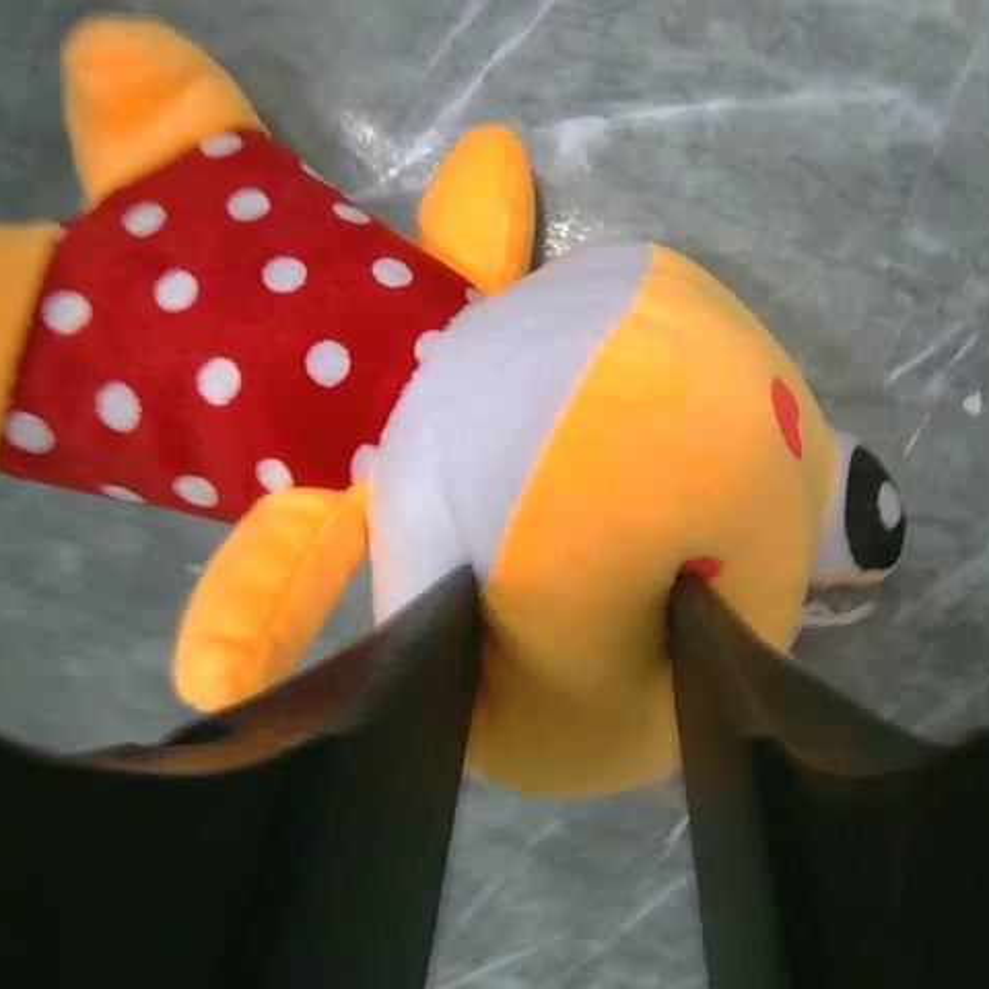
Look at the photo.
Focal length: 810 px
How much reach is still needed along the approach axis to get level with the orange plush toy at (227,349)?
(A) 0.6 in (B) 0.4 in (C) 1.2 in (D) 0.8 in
(C)
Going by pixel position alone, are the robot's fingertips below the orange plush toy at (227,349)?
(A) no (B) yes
(B)
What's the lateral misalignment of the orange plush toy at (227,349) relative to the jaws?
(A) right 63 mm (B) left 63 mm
(B)
